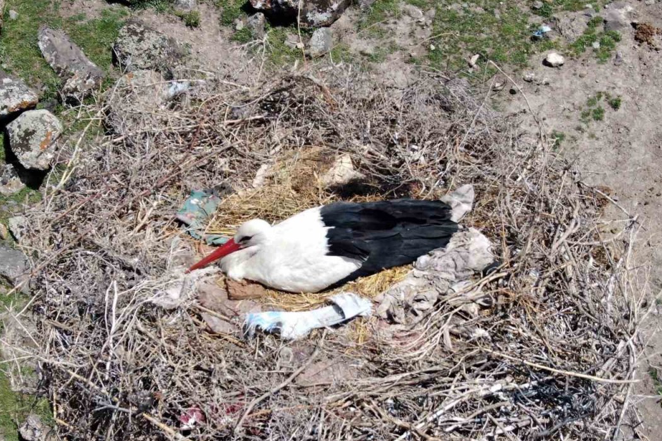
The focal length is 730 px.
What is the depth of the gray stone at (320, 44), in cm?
657.4
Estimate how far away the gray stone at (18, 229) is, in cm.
547.3
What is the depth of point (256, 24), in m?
6.625
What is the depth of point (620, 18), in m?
6.773
